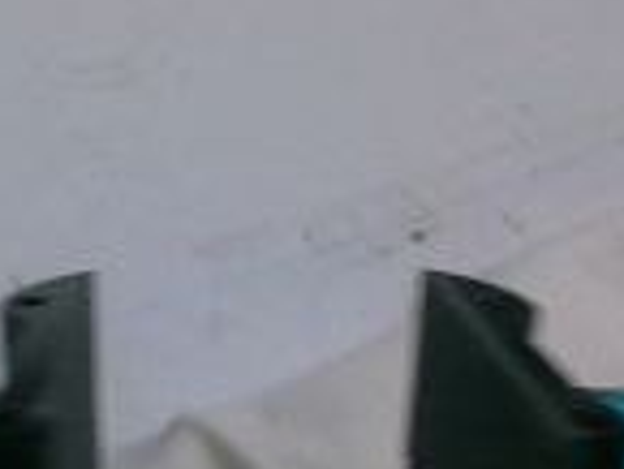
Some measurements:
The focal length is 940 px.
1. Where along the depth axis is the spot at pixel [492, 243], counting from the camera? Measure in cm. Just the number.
22.7
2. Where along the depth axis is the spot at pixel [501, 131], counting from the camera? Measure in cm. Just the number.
26.9
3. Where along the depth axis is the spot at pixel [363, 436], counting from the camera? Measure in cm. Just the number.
15.4
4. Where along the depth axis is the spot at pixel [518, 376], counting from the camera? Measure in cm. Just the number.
9.0
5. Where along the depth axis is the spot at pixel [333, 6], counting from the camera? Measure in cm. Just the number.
27.8
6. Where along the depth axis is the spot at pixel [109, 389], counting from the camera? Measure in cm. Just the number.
14.8
